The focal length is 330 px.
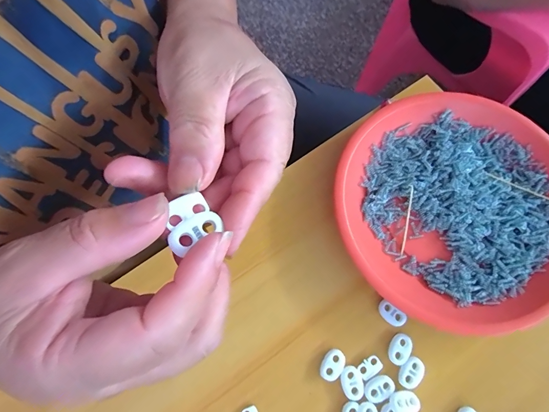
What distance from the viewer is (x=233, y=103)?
6.00 inches

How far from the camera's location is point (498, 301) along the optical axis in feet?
0.806

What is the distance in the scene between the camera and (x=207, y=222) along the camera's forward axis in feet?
0.437

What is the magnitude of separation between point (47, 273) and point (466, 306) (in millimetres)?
262

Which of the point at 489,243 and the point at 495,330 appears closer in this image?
the point at 495,330

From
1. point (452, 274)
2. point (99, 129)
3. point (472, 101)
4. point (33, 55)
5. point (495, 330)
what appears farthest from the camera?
point (472, 101)

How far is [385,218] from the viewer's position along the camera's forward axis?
27.6cm

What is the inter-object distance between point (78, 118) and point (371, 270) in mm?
218

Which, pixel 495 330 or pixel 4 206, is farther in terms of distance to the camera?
pixel 495 330

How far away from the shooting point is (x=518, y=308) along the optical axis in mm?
237

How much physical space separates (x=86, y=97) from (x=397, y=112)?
0.755 ft

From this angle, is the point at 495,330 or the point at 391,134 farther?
the point at 391,134

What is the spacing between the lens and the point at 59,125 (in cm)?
19.3

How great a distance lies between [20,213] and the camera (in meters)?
0.187

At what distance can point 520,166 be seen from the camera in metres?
0.278

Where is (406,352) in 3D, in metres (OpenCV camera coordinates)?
(0.099, 0.109, 0.245)

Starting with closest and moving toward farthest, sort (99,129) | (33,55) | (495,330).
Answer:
(33,55)
(99,129)
(495,330)

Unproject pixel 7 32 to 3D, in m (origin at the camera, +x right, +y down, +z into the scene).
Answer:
(-0.128, -0.084, 0.163)

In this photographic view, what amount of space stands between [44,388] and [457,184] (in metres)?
0.291

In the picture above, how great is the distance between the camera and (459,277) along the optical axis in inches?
10.09

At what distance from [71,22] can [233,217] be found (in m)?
0.130

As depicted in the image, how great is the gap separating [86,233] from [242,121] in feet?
0.260

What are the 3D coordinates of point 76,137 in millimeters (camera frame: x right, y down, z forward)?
(-118, -41, 201)
